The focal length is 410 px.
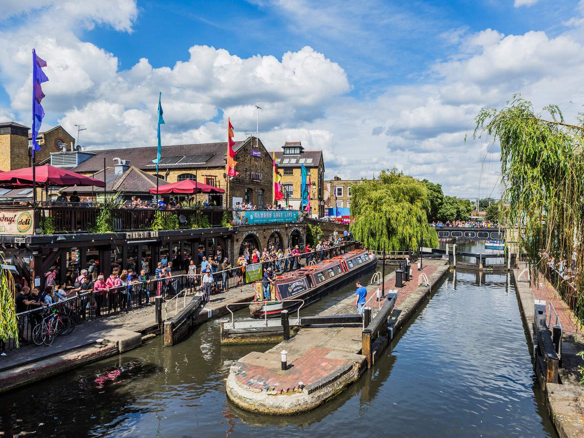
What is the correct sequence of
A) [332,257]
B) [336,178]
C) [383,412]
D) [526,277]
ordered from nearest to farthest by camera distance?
[383,412], [526,277], [332,257], [336,178]

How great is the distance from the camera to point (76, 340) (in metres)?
11.2

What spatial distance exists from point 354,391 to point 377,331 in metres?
2.74

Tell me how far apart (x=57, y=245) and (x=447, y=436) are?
12328mm

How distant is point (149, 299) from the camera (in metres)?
15.7

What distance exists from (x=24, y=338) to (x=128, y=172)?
12.5m

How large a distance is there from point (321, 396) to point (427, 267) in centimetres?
2197

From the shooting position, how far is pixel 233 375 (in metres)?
9.40

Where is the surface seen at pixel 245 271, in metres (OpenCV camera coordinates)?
(-2.23, 2.52, 19.89)

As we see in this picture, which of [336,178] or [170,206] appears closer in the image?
[170,206]

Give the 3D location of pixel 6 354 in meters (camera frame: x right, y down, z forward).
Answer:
(-6.78, 3.22, 9.91)

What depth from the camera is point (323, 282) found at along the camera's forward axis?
1906cm

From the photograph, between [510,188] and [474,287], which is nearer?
[510,188]

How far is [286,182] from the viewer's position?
2039 inches

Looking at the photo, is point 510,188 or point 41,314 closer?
point 510,188

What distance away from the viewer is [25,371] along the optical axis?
9.13 m

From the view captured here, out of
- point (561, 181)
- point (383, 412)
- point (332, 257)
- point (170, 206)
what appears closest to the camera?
point (561, 181)

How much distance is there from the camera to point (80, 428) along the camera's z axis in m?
7.75

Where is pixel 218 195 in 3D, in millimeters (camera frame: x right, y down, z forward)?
(-4609, -1478, 26029)

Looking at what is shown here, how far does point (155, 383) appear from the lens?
9.86 metres

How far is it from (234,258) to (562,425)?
17.9 meters

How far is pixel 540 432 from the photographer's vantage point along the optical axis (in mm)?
7994

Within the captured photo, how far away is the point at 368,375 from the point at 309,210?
2479cm
